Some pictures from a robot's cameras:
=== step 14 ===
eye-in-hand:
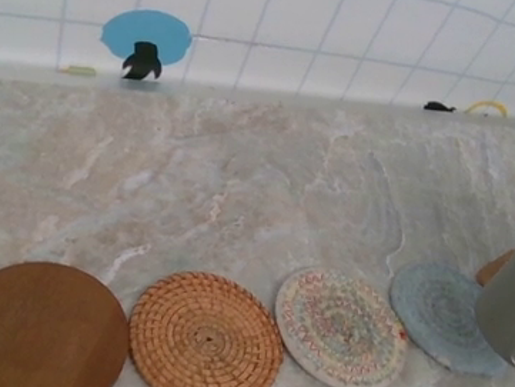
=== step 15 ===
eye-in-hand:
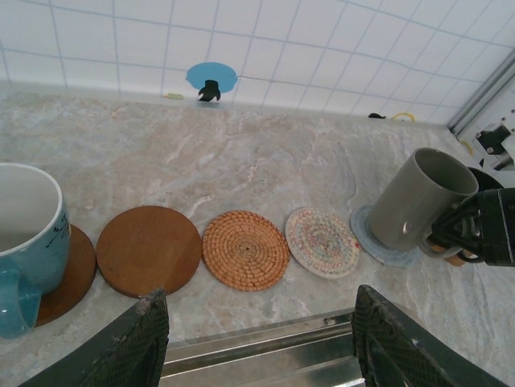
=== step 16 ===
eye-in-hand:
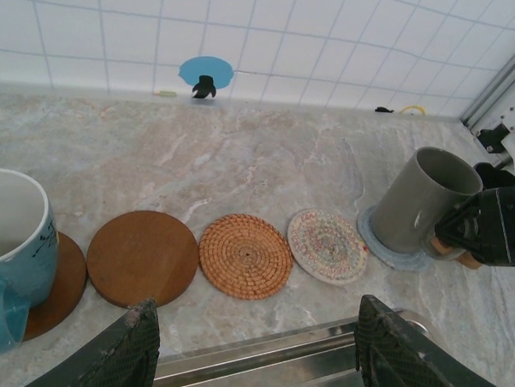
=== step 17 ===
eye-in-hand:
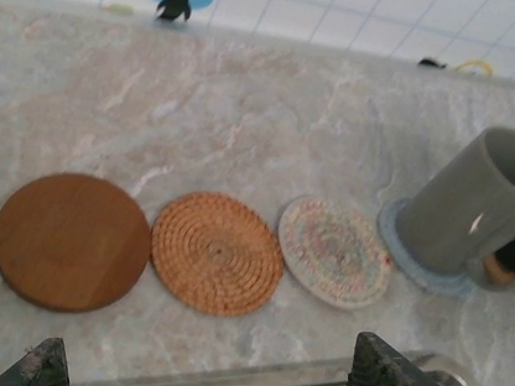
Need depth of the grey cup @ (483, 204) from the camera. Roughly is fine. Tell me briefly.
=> Around 386 millimetres.
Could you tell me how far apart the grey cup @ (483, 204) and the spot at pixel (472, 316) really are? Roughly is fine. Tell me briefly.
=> Somewhere around 118 millimetres.
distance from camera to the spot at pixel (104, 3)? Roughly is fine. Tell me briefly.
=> Estimated at 537 millimetres.
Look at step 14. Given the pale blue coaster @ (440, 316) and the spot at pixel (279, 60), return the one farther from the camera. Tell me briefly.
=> The spot at pixel (279, 60) is deeper.
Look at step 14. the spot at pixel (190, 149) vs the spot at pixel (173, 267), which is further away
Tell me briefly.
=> The spot at pixel (190, 149), it's more distant.
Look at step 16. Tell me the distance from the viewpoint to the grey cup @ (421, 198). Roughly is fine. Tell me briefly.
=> The camera is 369 millimetres from the grey cup @ (421, 198).
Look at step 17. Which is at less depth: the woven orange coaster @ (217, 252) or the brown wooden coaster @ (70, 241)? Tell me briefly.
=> The brown wooden coaster is in front.
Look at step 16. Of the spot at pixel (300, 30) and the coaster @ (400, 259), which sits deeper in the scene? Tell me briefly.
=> The spot at pixel (300, 30), by depth.
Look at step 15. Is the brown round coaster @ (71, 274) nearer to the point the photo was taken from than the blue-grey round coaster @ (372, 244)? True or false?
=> true
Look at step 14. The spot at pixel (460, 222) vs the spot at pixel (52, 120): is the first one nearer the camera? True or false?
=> false
